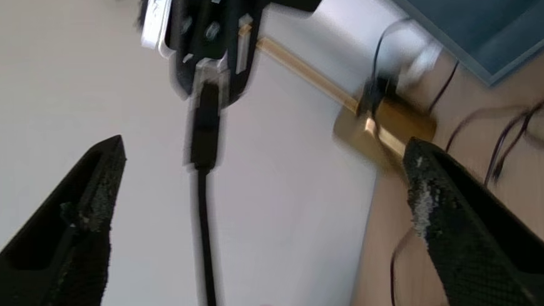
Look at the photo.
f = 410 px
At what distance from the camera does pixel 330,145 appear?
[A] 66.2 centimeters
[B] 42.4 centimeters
[A]
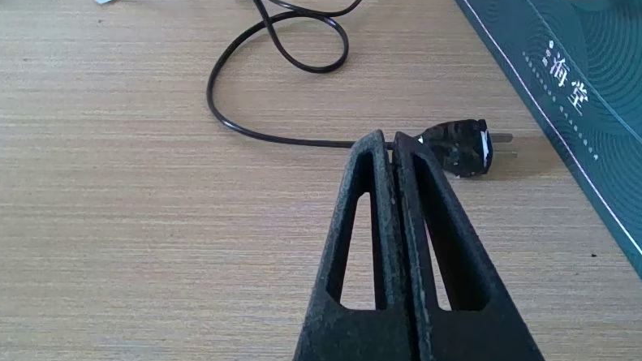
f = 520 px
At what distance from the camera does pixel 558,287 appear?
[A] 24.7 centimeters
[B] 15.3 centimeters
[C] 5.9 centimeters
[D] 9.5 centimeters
[A]
